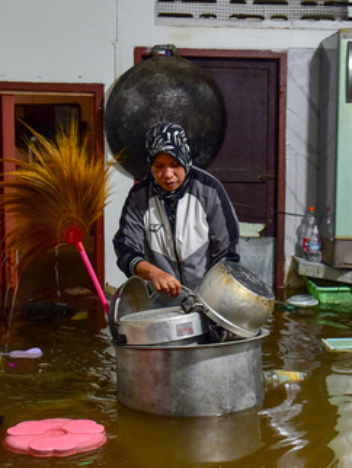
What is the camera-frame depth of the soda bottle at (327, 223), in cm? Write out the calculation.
Edge pixels: (326, 206), (326, 239)
True size parallel to the image plane ≈ 24.3 cm
Apparent size = 239 - 206 = 33 px
Focal length ≈ 880 px
Depth = focal length * true size / apparent size = 880 * 24.3 / 33 = 648.0 cm
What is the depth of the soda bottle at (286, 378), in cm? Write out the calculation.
Edge pixels: (263, 380), (305, 375)
True size parallel to the image plane ≈ 20.7 cm
Apparent size = sqrt((305 - 263)^2 + (380 - 375)^2) = 42 px
Depth = focal length * true size / apparent size = 880 * 20.7 / 42 = 433.7 cm
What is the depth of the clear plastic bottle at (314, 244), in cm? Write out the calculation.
Edge pixels: (314, 221), (314, 261)
True size parallel to the image plane ≈ 30.6 cm
Apparent size = 261 - 221 = 40 px
Depth = focal length * true size / apparent size = 880 * 30.6 / 40 = 673.2 cm
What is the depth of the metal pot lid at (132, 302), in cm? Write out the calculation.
Edge pixels: (143, 280), (111, 321)
True size parallel to the image plane ≈ 23.0 cm
Apparent size = sqrt((143 - 111)^2 + (321 - 280)^2) = 52 px
Depth = focal length * true size / apparent size = 880 * 23.0 / 52 = 389.2 cm
